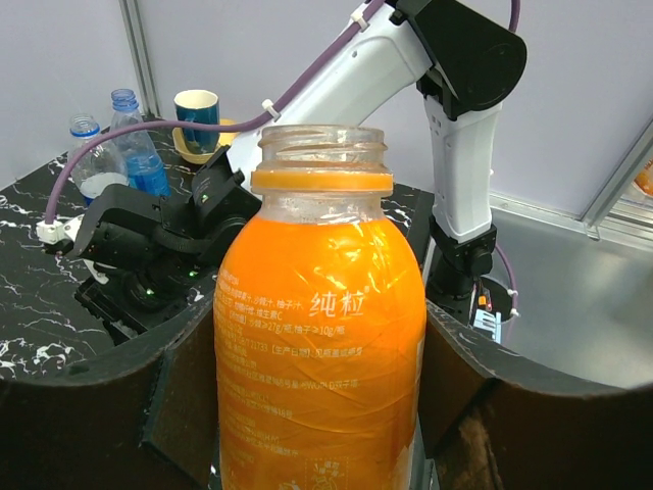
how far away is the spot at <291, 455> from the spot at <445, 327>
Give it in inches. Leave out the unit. 2.1
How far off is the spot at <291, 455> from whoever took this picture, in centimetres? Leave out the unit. 10.3
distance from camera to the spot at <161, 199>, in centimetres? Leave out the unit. 36.3
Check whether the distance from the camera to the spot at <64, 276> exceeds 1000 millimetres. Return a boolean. False
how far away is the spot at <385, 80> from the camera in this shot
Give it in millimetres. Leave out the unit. 317
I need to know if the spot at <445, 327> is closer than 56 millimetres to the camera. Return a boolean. False
